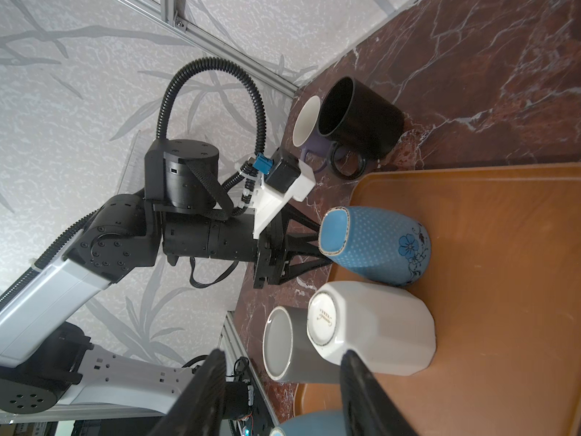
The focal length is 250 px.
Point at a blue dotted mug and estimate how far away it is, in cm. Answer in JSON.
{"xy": [374, 241], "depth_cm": 24.5}
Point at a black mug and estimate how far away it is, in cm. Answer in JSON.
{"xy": [359, 120], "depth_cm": 32.8}
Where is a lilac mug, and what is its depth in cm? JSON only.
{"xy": [313, 144], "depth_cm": 43.3}
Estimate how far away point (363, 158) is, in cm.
38.5
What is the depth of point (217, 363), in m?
0.08
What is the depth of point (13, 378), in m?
0.28
